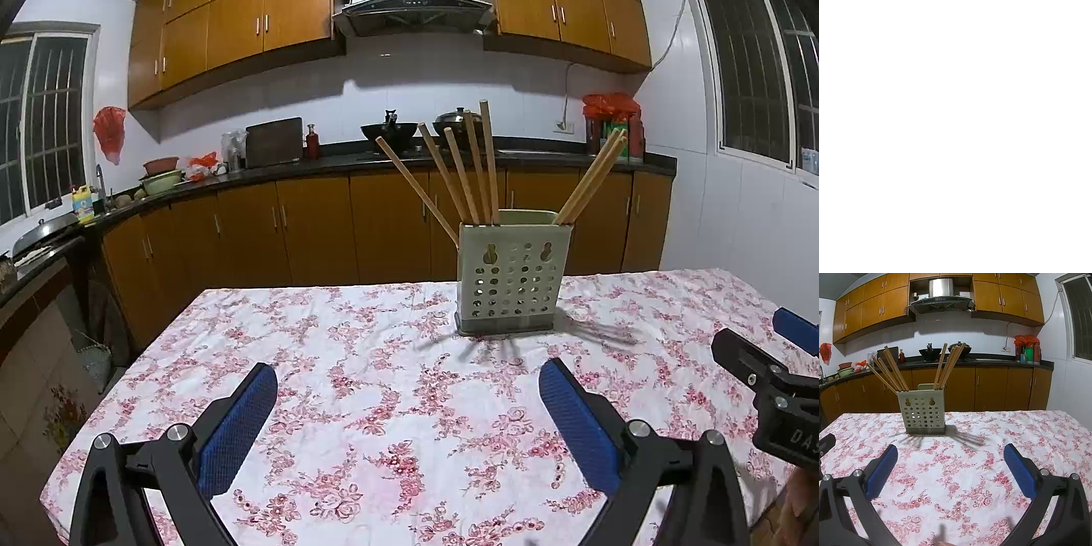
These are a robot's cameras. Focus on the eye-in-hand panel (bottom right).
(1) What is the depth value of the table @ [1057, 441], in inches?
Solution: around 12.5 inches
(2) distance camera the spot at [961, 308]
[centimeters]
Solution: around 151.5 centimeters
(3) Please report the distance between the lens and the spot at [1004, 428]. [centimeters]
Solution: around 42.0 centimeters
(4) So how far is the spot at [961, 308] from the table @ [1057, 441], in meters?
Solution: around 2.032 meters
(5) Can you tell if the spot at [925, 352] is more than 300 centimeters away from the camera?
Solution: no
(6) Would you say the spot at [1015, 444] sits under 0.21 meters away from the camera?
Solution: no
